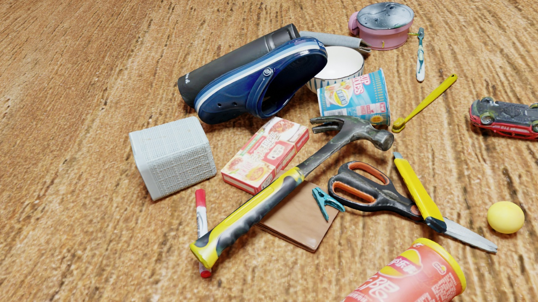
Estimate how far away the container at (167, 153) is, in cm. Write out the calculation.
Endpoints: (138, 169), (209, 142)
True size ≈ 12.3 cm
Apparent size = √((209 - 138)² + (169 - 142)²) = 76 px
Focal length ≈ 390 px
Distance = focal length · true size / apparent size = 390 · 12.3 / 76 = 63.1 cm
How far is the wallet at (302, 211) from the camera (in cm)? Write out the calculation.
Endpoints: (316, 184), (283, 239)
True size ≈ 9.2 cm
Apparent size = √((316 - 283)² + (239 - 184)²) = 64 px
Distance = focal length · true size / apparent size = 390 · 9.2 / 64 = 56.1 cm
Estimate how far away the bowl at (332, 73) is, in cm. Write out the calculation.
Endpoints: (305, 84), (364, 60)
True size ≈ 11.9 cm
Apparent size = √((364 - 305)² + (84 - 60)²) = 64 px
Distance = focal length · true size / apparent size = 390 · 11.9 / 64 = 72.5 cm
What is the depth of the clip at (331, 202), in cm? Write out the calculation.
Endpoints: (312, 189), (328, 219)
True size ≈ 4.8 cm
Apparent size = √((328 - 312)² + (219 - 189)²) = 34 px
Distance = focal length · true size / apparent size = 390 · 4.8 / 34 = 55.1 cm
